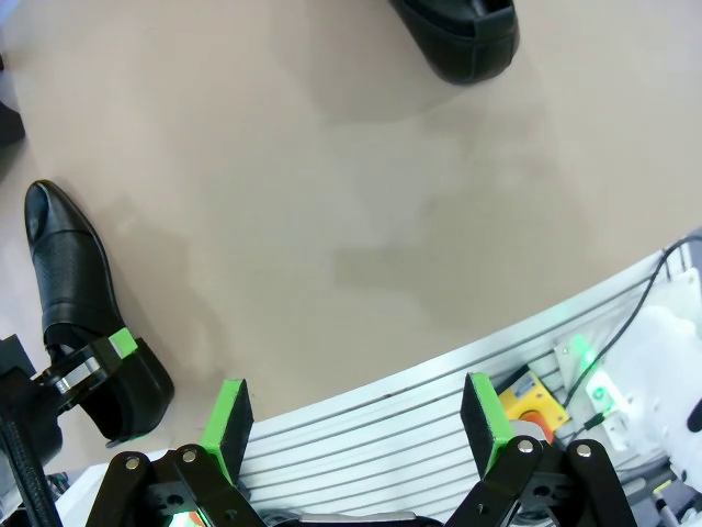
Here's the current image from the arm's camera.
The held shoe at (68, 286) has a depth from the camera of 29.6 cm.
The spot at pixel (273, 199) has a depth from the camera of 31.2 cm.
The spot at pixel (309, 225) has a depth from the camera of 31.4 cm.
